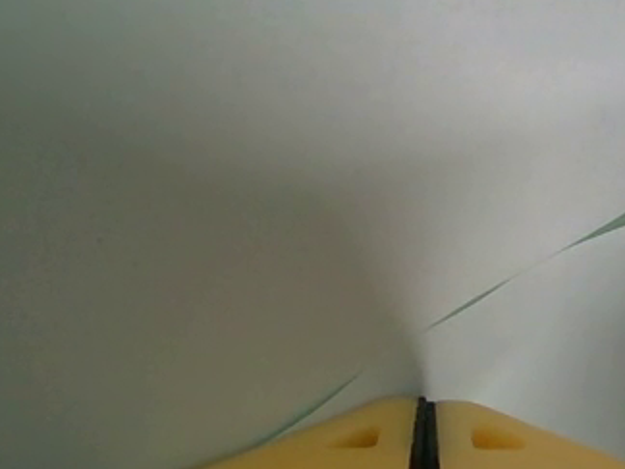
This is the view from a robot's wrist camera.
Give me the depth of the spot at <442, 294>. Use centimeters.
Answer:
approximately 9.1cm
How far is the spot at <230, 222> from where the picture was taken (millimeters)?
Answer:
approximately 70mm
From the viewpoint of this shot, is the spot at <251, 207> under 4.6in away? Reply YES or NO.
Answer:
YES
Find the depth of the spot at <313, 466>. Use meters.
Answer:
approximately 0.076m
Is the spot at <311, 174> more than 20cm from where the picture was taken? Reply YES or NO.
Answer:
NO
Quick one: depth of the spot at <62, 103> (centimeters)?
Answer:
approximately 5.7cm
